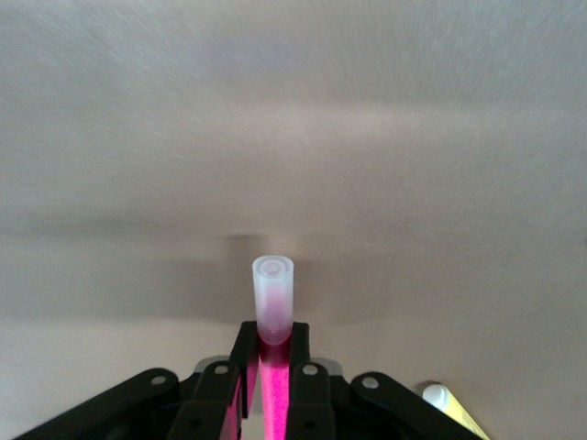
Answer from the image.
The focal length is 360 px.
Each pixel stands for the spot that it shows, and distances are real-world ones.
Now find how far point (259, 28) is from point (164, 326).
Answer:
About 151 mm apart.
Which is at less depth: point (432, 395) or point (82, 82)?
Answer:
The closer one is point (82, 82).
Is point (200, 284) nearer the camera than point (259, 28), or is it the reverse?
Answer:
Point (259, 28) sits closer.
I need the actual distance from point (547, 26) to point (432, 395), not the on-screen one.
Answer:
Roughly 187 mm.
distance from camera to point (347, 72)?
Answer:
It's 127 mm away.
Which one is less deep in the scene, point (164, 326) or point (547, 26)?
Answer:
Point (547, 26) is nearer the lens.
